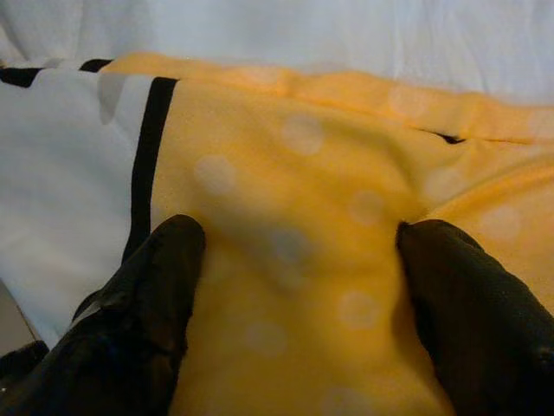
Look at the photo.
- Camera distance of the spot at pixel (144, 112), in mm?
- The camera is 105 millimeters from the spot at pixel (144, 112).
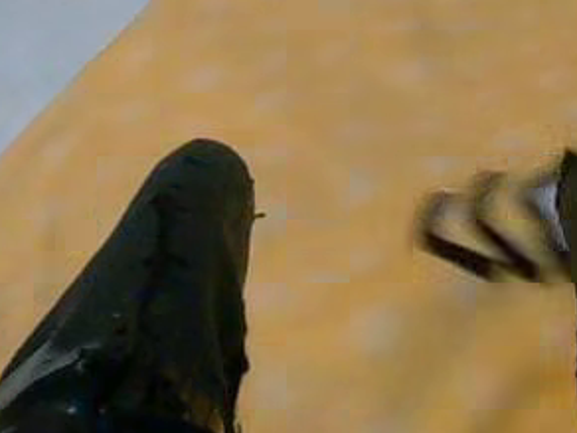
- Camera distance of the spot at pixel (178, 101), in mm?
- The camera is 269 millimeters from the spot at pixel (178, 101).
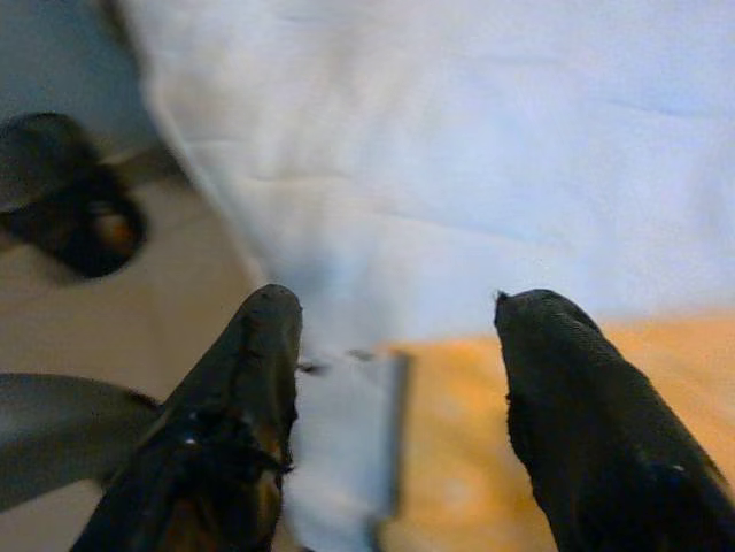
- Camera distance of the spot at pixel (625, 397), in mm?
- The camera is 64 millimeters from the spot at pixel (625, 397).
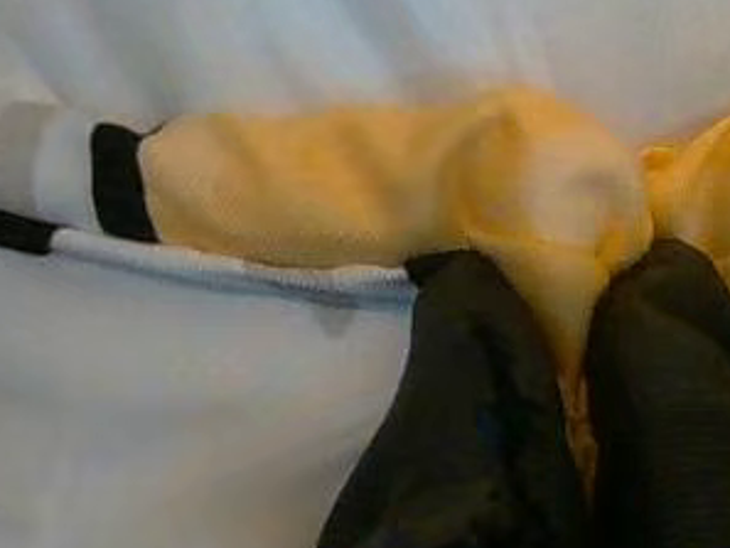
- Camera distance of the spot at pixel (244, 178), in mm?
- The camera is 109 millimeters from the spot at pixel (244, 178).
